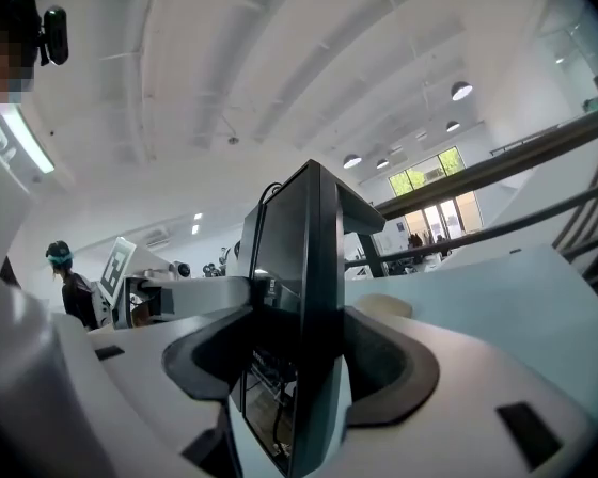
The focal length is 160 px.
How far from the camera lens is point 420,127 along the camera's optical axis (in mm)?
4102

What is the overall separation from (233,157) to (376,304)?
417.5 centimetres

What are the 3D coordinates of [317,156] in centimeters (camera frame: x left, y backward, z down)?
(-65.4, -517.2, -287.2)

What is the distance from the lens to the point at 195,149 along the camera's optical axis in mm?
2887

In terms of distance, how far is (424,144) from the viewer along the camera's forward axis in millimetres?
4416

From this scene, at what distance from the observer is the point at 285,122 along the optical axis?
346.9 centimetres

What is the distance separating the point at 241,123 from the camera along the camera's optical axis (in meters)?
2.95

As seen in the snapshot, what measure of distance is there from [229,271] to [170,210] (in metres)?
2.50

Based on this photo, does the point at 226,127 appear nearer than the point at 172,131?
No

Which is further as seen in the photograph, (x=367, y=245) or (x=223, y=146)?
(x=223, y=146)

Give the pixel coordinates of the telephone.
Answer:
(301, 279)

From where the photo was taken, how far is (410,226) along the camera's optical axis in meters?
6.25

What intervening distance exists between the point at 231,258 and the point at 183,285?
48.03 inches

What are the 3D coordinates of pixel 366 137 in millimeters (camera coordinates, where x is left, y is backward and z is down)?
(-2378, -4768, -3529)

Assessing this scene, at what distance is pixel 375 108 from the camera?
352.3cm

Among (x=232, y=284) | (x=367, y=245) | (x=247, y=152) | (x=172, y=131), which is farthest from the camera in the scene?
(x=247, y=152)

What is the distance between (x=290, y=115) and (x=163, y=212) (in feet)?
11.73

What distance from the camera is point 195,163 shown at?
116.28 inches
